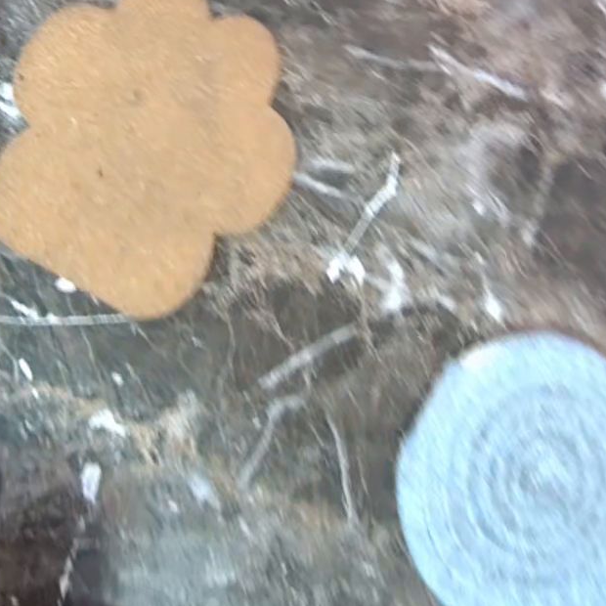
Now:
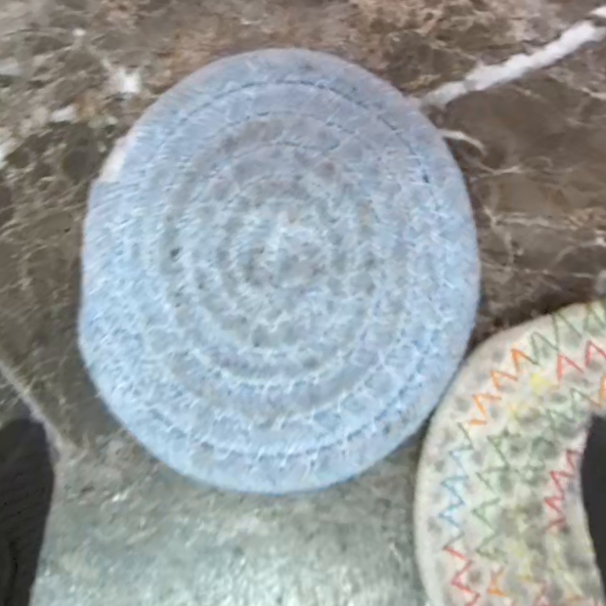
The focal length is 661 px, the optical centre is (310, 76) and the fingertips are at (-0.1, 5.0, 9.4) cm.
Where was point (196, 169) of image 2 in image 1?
[519, 393]
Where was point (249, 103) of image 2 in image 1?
[566, 373]
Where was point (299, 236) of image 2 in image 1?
[559, 474]
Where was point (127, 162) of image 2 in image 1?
[479, 361]
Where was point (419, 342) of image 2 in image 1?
[598, 584]
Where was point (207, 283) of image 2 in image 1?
[495, 469]
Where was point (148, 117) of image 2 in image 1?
[504, 342]
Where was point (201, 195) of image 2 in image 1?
[515, 412]
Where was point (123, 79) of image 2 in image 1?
[491, 304]
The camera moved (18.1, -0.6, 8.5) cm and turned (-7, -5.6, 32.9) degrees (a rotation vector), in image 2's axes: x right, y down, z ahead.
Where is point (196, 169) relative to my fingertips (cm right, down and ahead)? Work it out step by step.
Same point in image 1: (519, 393)
Lens distortion: small
With the camera's turn undone = (519, 393) rotated by (7, 5.6, -32.9) degrees = (700, 135)
Disparity in x = 700 − 196 = 504 px
Pixels from centre = 700 − 310 = 390 px
Depth = (focal length × move right − pixels from centre × move ahead) / disparity = (661 × 18.1 − 390 × 8.5) / 504 = (11964.1 − 3315) / 504 = 8649.1 / 504 = 17.2 cm
Right of the camera = (x − centre x) × depth / focal length = (196 − 310) × 17.2 / 661 = -3.0 cm
Down from the camera = (y − centre y) × depth / focal length = (169 − 76) × 17.2 / 661 = 2.4 cm
Offset = (right, down, depth) − fingertips = (-3.0, 2.4, 17.2) − (-0.1, 5.0, 9.4) = (-2.9, -2.6, 7.8) cm
Between the fingers? no
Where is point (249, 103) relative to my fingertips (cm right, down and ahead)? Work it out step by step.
Same point in image 1: (566, 373)
Lens distortion: small
With the camera's turn undone = (566, 373) rotated by (7, 5.6, -32.9) degrees = (734, 93)
Disparity in x = 734 − 249 = 485 px
Pixels from centre = 734 − 310 = 424 px
Depth = (focal length × move right − pixels from centre × move ahead) / disparity = (661 × 18.1 − 424 × 8.5) / 485 = (11964.1 − 3604) / 485 = 8360.1 / 485 = 17.2 cm
Right of the camera = (x − centre x) × depth / focal length = (249 − 310) × 17.2 / 661 = -1.6 cm
Down from the camera = (y − centre y) × depth / focal length = (103 − 76) × 17.2 / 661 = 0.7 cm
Offset = (right, down, depth) − fingertips = (-1.6, 0.7, 17.2) − (-0.1, 5.0, 9.4) = (-1.5, -4.3, 7.8) cm
Between the fingers? no
